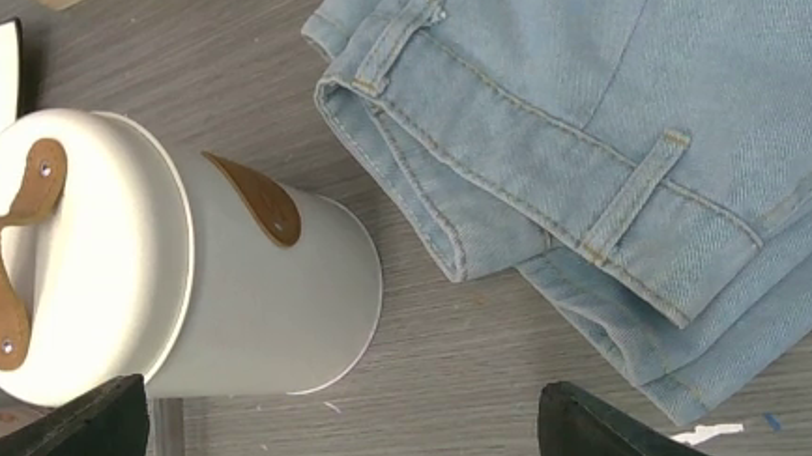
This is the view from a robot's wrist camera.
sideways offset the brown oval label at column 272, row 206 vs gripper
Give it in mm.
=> I'd say 30 mm left.
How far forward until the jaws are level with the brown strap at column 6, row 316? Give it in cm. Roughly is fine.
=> About 8 cm, forward only.
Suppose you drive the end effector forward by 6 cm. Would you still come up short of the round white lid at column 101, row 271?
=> Yes
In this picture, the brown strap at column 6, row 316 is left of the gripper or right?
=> Easy: left.
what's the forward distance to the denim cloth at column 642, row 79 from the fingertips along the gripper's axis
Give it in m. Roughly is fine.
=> 0.18 m more.
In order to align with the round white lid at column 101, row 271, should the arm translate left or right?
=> left
